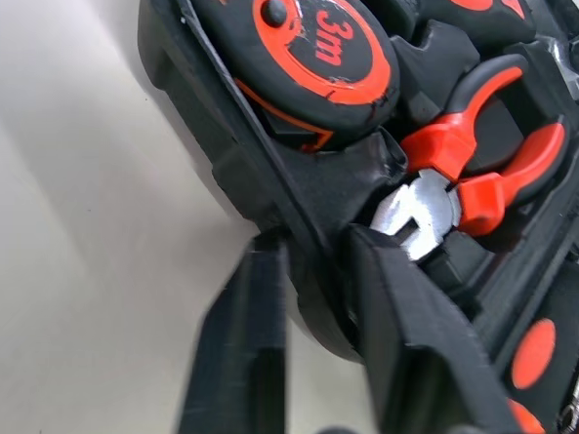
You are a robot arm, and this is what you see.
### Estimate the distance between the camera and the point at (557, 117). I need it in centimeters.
Roughly 16 cm from the viewpoint.

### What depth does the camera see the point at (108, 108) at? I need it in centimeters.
11 cm from the camera.

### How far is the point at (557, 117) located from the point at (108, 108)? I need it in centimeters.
Roughly 17 cm.

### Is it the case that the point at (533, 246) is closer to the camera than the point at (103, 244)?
No.

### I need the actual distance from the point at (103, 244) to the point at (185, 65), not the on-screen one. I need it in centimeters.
That's roughly 5 cm.

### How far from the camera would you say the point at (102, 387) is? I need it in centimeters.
9 cm.

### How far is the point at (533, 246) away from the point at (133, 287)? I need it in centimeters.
approx 13 cm

